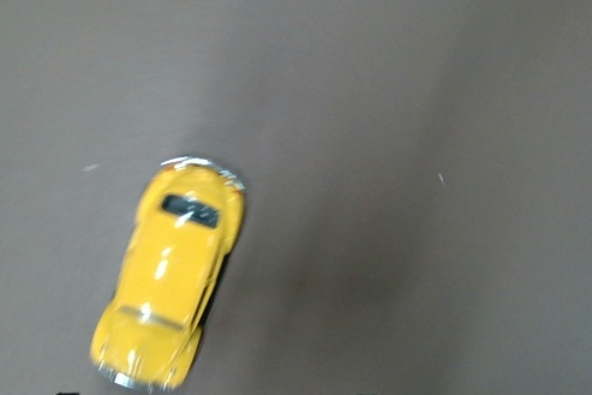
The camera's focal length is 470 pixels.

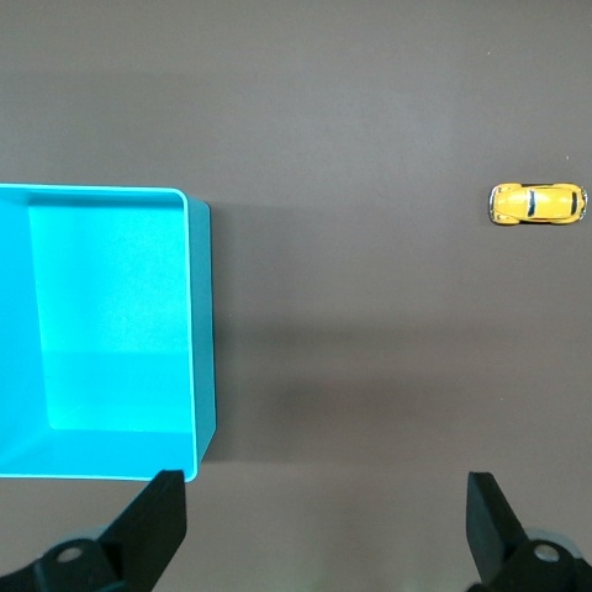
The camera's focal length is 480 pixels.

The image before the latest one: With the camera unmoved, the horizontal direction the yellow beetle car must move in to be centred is right.
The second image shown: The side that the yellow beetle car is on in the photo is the right.
